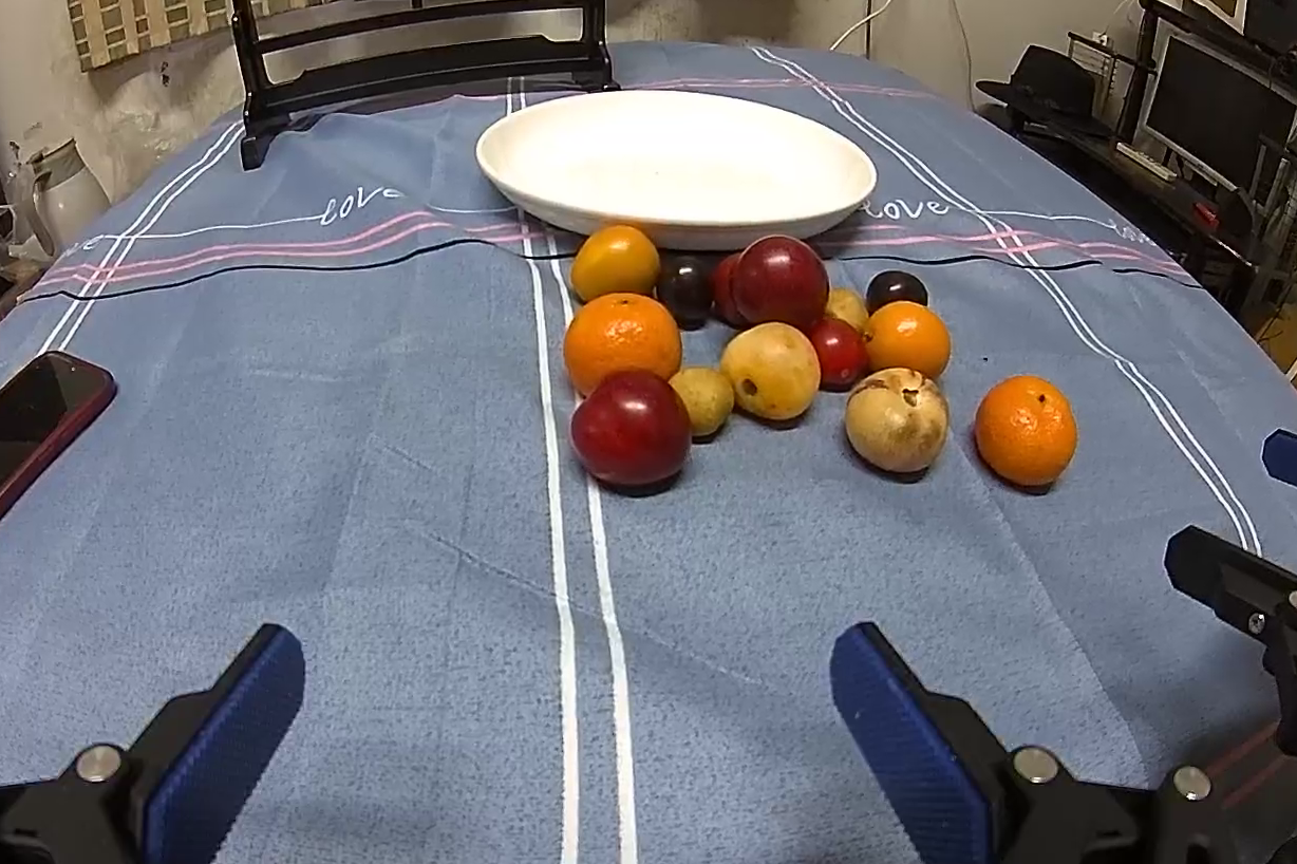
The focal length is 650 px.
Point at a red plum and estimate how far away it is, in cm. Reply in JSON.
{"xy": [630, 431], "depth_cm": 20.3}
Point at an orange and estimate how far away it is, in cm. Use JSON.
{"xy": [1026, 428], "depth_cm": 19.7}
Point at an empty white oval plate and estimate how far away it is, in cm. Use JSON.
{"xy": [676, 165], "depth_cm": 41.4}
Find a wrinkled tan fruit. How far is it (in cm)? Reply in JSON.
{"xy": [896, 417], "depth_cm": 20.5}
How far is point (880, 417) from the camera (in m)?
0.21
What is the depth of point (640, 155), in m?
0.43
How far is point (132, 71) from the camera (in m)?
0.98
